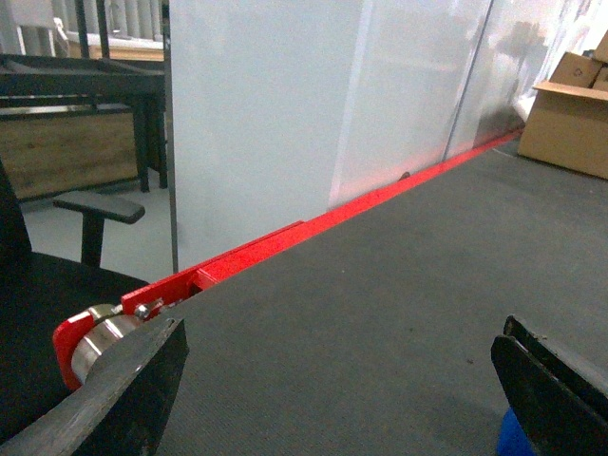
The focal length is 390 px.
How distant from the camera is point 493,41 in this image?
3.620ft

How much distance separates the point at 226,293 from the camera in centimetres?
45.5

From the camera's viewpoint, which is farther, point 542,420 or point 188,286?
point 188,286

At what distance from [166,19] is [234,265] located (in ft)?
2.41

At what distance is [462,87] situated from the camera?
1054 mm

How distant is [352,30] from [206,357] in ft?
1.79

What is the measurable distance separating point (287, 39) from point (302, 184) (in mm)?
277

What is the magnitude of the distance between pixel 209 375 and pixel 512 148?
1.45 m

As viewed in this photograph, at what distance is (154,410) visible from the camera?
0.276 feet

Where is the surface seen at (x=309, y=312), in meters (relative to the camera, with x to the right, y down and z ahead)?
(-0.002, 0.088, 0.445)

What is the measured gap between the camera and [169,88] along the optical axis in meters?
1.03

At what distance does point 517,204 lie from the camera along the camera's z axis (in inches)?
34.79

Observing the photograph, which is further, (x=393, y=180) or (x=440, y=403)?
(x=393, y=180)

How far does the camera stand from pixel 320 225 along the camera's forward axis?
65.4cm

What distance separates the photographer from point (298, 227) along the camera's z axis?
636 mm

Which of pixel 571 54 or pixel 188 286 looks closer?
pixel 188 286

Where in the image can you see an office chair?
(39, 314)

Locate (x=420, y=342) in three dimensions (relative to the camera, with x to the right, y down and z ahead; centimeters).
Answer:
(12.3, 11.8, 42.2)
